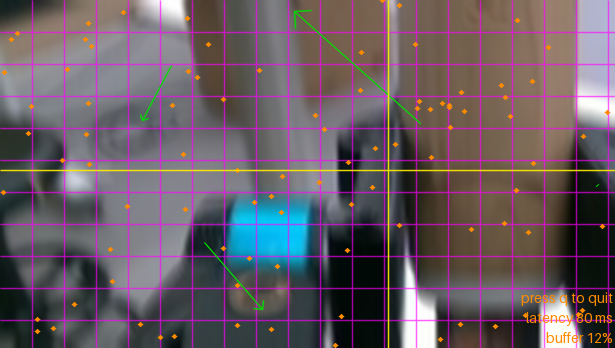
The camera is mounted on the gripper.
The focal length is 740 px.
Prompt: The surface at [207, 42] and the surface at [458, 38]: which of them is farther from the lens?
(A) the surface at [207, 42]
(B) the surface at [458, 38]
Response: A

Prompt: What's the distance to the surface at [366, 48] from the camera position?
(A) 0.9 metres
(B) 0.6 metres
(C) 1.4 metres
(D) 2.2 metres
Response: D

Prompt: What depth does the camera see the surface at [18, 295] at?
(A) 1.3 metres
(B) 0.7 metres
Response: A

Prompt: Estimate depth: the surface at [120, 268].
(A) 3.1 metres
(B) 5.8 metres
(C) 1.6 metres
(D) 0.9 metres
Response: C

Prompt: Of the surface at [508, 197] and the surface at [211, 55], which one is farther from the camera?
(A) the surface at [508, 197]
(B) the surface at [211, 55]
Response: B

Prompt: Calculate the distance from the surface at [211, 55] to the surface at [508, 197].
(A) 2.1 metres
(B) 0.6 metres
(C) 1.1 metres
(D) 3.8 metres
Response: A

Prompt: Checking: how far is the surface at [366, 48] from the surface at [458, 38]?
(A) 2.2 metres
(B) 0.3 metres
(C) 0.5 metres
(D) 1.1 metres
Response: A

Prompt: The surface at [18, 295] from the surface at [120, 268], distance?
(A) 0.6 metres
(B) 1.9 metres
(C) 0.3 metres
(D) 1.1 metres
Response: C

